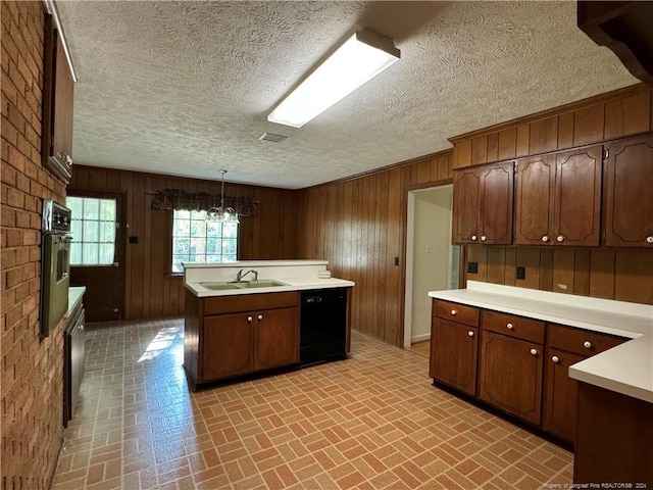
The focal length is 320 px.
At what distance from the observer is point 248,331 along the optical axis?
3.11 metres

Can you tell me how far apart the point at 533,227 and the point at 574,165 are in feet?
1.72

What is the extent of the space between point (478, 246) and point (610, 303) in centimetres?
115

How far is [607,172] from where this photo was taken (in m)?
2.21

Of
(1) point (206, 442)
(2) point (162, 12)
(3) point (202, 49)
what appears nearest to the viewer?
(2) point (162, 12)

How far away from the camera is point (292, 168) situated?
190 inches

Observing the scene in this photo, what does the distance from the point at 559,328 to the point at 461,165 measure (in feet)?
5.60

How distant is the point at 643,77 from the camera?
3.50 ft

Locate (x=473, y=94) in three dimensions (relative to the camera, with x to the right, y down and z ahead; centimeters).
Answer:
(105, -108, 227)

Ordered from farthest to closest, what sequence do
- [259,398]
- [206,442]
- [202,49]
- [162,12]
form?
[259,398], [206,442], [202,49], [162,12]

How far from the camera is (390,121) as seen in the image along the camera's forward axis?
282 centimetres

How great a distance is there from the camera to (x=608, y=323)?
2037 millimetres

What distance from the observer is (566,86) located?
6.89 ft

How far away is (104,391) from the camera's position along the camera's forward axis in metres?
2.86

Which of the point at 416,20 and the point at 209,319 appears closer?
the point at 416,20

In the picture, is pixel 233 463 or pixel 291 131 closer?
pixel 233 463

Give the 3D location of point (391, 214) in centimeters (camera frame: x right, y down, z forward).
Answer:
(91, -42, 446)

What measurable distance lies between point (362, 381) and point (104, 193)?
4865 millimetres

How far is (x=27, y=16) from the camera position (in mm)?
1198

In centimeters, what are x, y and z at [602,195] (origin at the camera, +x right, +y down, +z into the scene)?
(194, -35, 223)

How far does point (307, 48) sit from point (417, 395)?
2885 mm

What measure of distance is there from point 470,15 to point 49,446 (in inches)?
121

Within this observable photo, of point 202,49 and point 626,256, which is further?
point 626,256
